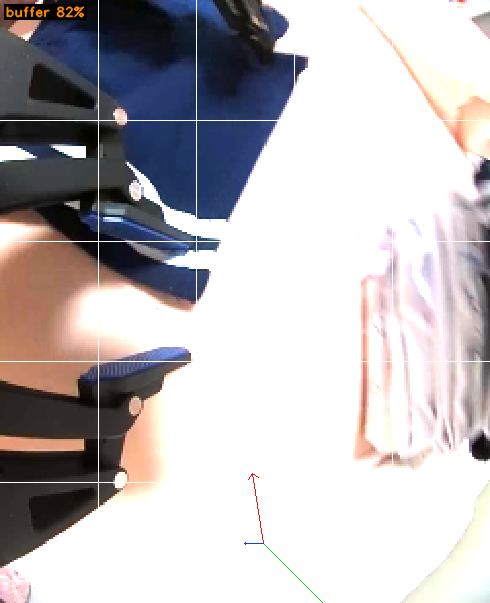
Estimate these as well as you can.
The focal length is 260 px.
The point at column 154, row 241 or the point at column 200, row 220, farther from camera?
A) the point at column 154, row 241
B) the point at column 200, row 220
B)
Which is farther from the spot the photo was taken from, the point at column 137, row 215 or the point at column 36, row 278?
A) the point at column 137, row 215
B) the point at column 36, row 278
B)
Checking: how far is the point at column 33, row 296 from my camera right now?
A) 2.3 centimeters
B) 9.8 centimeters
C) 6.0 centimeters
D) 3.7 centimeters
B)
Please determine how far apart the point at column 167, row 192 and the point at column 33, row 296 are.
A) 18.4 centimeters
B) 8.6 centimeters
B)
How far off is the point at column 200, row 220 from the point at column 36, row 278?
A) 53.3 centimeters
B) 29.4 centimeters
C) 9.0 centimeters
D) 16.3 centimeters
C)
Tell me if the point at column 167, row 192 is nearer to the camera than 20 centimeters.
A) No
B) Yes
B)
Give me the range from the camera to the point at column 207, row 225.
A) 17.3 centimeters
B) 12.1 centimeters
B)
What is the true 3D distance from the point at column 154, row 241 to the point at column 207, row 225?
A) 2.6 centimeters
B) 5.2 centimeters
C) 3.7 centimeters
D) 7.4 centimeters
C)
